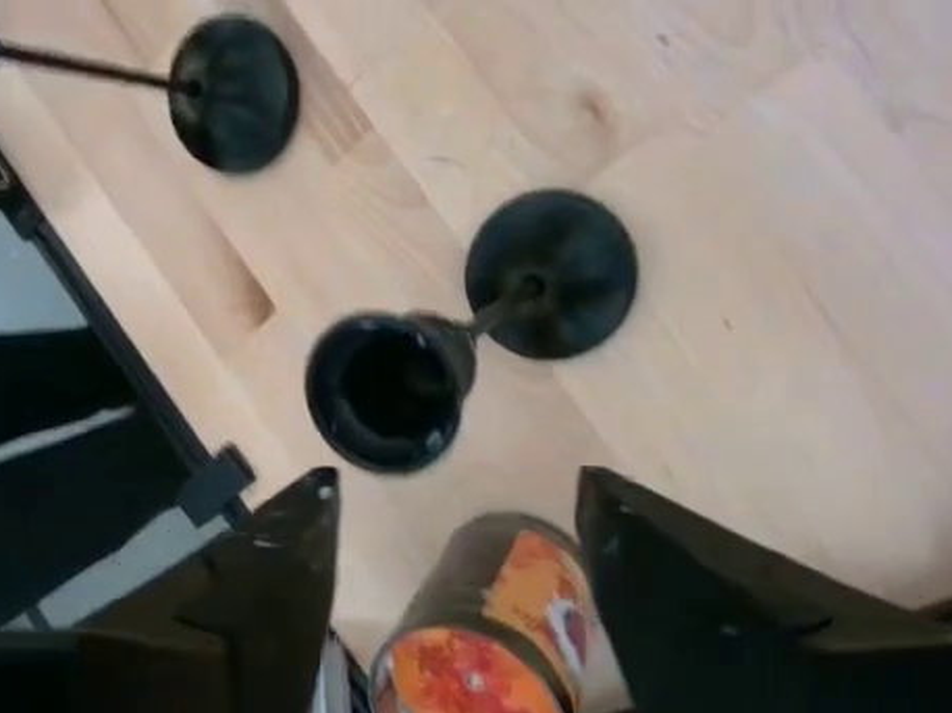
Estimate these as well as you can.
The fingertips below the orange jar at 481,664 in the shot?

No.

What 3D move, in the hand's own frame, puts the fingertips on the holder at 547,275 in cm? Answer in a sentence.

In gripper coordinates, the offset from the fingertips to the holder at 547,275 is 5.1 cm to the right, 0.1 cm up and 16.7 cm forward.

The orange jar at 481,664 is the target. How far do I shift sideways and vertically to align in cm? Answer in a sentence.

Before approaching the orange jar at 481,664, the arm must first move 2.1 cm to the right and 12.3 cm down.

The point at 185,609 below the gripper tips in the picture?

Yes.

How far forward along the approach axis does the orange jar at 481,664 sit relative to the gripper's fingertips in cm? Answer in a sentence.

Projected onto the approach axis, the distance from the fingertips to the orange jar at 481,664 comes to 9.3 cm.

